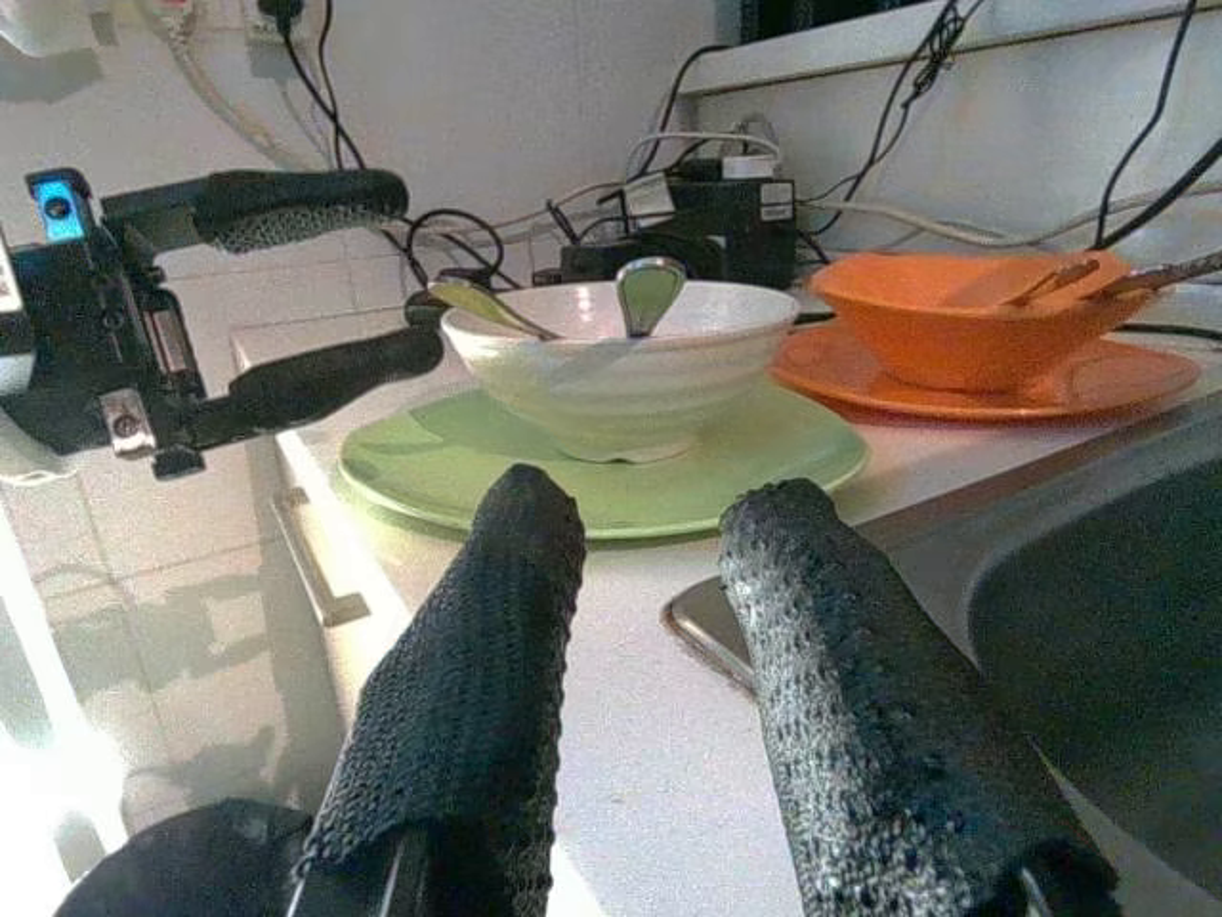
**How wide is the utensil at (646, 281) where the fingers would close on it, in centimeters?**
2.1 cm

**So which is further, the utensil at (646, 281) or the orange dish at (990, 348)?
1: the orange dish 2: the utensil**
1

